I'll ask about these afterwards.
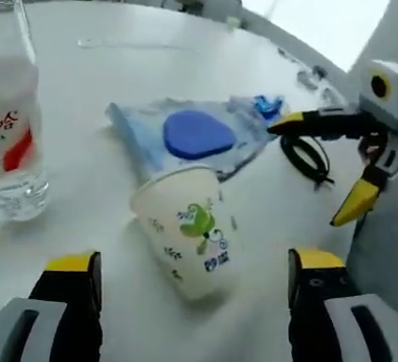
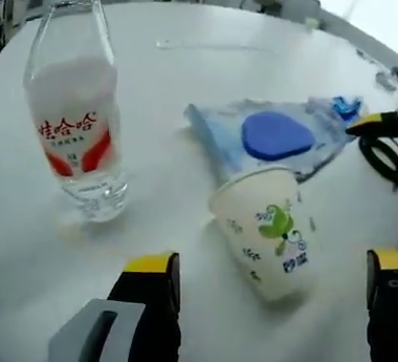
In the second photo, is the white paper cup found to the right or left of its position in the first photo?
right

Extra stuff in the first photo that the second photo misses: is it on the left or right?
right

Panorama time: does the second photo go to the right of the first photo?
no

